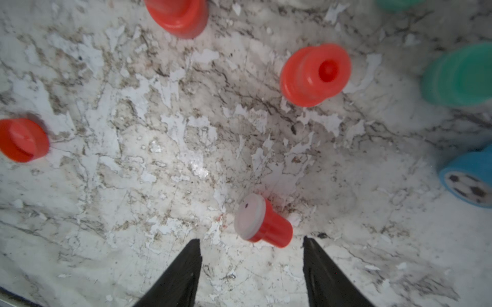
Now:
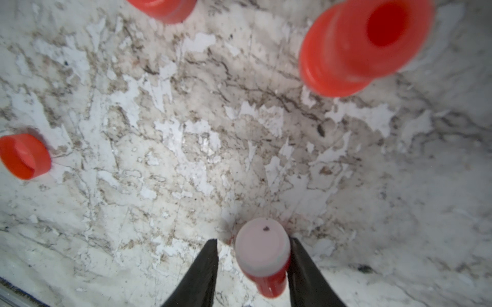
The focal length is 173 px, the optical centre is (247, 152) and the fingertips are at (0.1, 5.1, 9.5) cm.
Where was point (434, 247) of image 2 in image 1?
[366, 216]
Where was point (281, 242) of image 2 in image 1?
[261, 214]
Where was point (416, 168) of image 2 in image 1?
[355, 159]
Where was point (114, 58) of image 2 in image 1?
[129, 59]
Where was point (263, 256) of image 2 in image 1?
[247, 223]
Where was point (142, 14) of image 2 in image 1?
[159, 27]
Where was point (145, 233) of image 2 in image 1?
[141, 214]
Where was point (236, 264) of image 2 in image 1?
[223, 238]
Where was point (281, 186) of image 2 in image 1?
[263, 171]
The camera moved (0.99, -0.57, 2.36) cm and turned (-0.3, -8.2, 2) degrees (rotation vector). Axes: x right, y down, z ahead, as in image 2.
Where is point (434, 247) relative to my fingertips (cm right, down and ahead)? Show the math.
Match in image 1: (366, 216)
Lens distortion: small
With the camera's turn undone = (366, 216) rotated by (0.3, 8.2, -2) degrees = (409, 218)
Shift in y = 218 − 247 = -29 px
Pixels from centre = 218 − 152 = 66 px
Depth = (focal length × move down − pixels from centre × move ahead) ÷ shift = (173 × (-0.57) − 66 × 2.36) ÷ (-29) = (-98.61 − 155.76) ÷ (-29) = -254.37 ÷ (-29) = 8.8 cm
Right of the camera ≈ 9.6 cm
Down from the camera ≈ 4.5 cm
Offset = (right, down, depth) − fingertips = (9.6, 4.5, 8.8) − (0.1, 5.1, 9.5) = (9.5, -0.6, -0.7) cm
Would closing now pinch that exact spot? no
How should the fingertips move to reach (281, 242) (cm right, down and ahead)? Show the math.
Match in image 1: (261, 214)
Lens distortion: small
With the camera's turn undone = (261, 214) rotated by (0.3, 8.2, -2) degrees = (289, 213)
Shift in y = 213 − 242 = -29 px
Pixels from centre = 213 − 152 = 61 px
Depth = (focal length × move down − pixels from centre × move ahead) ÷ shift = (173 × (-0.57) − 61 × 2.36) ÷ (-29) = (-98.61 − 143.96) ÷ (-29) = -242.57 ÷ (-29) = 8.4 cm
Right of the camera ≈ 1.7 cm
Down from the camera ≈ 4.1 cm
Offset = (right, down, depth) − fingertips = (1.7, 4.1, 8.4) − (0.1, 5.1, 9.5) = (1.6, -1.0, -1.1) cm
Would closing now pinch that exact spot? maybe
